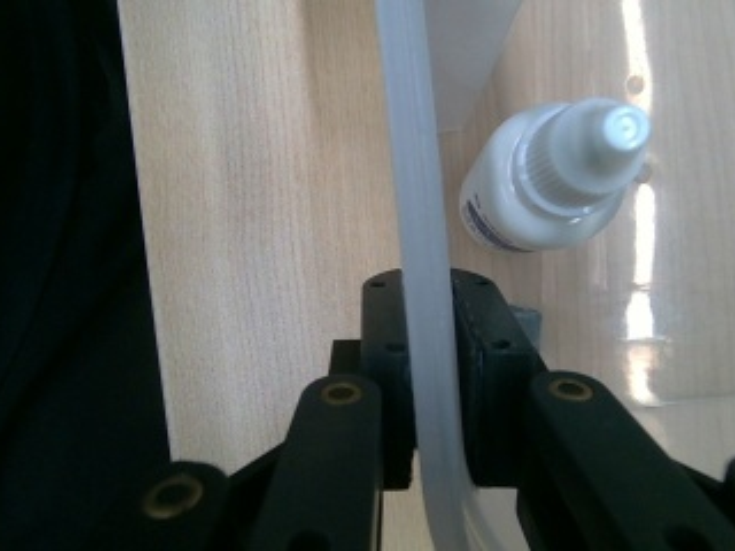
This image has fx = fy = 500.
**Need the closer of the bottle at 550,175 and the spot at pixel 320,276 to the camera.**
Looks like the bottle at 550,175.

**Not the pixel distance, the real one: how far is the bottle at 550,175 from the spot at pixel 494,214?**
Estimated: 2.0 cm.

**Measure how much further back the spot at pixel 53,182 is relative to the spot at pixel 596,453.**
Roughly 15.2 cm farther from the camera.

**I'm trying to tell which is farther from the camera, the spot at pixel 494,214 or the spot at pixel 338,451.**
The spot at pixel 494,214 is the more distant one.

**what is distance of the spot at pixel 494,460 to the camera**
It's 7.7 cm away.

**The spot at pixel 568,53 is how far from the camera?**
Estimated at 15.1 cm.

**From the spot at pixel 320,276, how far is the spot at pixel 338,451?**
Estimated: 10.2 cm.

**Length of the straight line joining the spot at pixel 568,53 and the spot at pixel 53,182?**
Around 20.2 cm, point to point.

